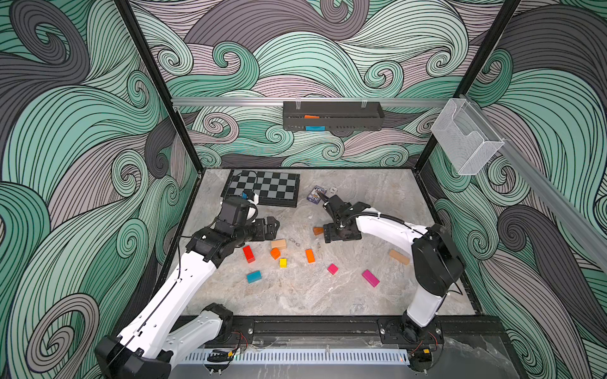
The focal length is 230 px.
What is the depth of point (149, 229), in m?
0.866
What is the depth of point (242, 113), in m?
1.032
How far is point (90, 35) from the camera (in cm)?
62.6
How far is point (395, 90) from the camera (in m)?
0.956
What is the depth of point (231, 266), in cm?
89.9
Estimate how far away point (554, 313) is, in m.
0.613
